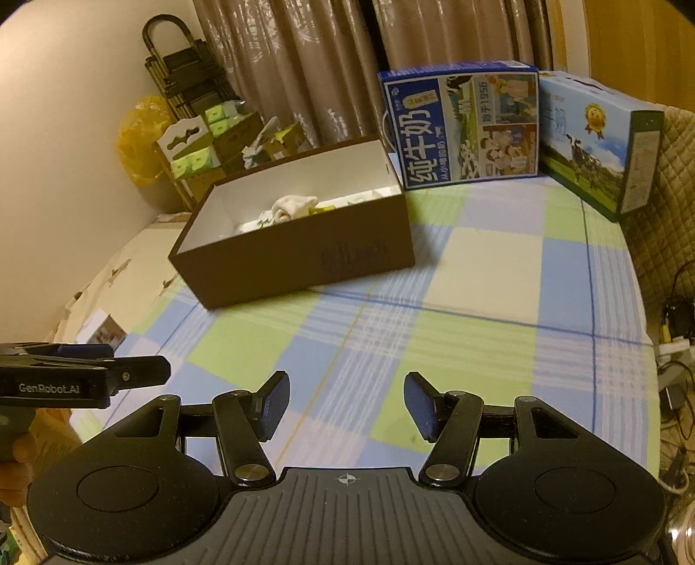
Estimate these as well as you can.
Q1. If I drew a straight line from the surface at (100, 246) to the surface at (599, 355), how long would it be?
A) 197 centimetres
B) 90 centimetres
C) 41 centimetres
A1. A) 197 centimetres

Q2. Tell me the distance from the viewpoint to the surface at (599, 355).
A) 19 centimetres
B) 27 centimetres
C) 57 centimetres
D) 39 centimetres
A2. B) 27 centimetres

Q3. depth of the surface at (153, 74)
A) 201 centimetres
B) 124 centimetres
A3. B) 124 centimetres

Q4. Depth-wise, the surface at (325, 106) or the surface at (416, 442): which comes first?
A) the surface at (416, 442)
B) the surface at (325, 106)
A4. A) the surface at (416, 442)

Q5. how much further is the surface at (100, 246) than the surface at (476, 284) from the cam
A) 98 centimetres
B) 166 centimetres
A5. A) 98 centimetres

Q6. What distance separates the surface at (236, 90) from the camera?
A) 160 centimetres
B) 45 centimetres
C) 85 centimetres
A6. A) 160 centimetres

